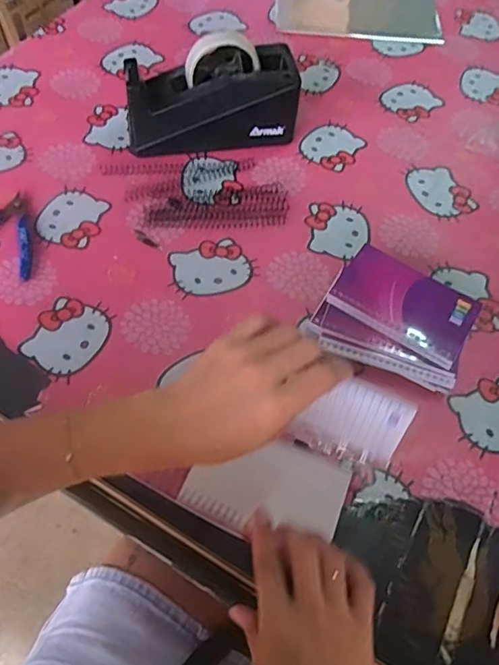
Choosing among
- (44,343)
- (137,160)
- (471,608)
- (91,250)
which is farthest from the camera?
(137,160)

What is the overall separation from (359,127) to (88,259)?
0.400m

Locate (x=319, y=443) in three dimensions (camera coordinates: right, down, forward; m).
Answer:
(0.062, 0.098, 0.462)

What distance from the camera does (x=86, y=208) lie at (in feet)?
1.967

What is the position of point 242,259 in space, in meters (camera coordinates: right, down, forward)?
(-0.008, -0.080, 0.573)

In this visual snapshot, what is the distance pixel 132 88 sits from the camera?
583 mm

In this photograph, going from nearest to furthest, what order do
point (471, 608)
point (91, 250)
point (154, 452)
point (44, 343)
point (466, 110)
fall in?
1. point (154, 452)
2. point (471, 608)
3. point (44, 343)
4. point (91, 250)
5. point (466, 110)

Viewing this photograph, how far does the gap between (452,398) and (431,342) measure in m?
0.057

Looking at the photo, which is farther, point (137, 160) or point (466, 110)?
point (466, 110)

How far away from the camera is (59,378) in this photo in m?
0.486

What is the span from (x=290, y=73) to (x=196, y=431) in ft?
1.500

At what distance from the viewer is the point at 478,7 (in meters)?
0.880

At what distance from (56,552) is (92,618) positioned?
31.78 inches

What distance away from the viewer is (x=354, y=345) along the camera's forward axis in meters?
0.500

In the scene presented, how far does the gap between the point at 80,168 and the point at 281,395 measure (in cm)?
44.4

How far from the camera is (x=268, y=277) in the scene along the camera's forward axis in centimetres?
56.2

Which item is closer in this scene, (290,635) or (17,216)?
(290,635)

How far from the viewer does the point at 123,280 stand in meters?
0.549

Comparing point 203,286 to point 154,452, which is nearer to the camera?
point 154,452

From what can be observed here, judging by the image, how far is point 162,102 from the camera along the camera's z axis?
59.3 cm

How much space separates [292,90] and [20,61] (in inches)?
16.56

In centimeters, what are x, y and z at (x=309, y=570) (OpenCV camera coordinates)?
(4.2, 16.9, 37.1)

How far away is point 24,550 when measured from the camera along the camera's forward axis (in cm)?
123.0
